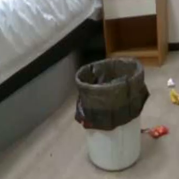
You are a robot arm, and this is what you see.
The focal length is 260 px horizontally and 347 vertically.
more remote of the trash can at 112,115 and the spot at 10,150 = spot at 10,150
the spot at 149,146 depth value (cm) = 106.8
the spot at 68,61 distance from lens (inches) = 66.4
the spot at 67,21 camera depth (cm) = 151.6
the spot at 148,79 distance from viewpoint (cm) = 166.8
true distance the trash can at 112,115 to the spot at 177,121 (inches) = 17.6
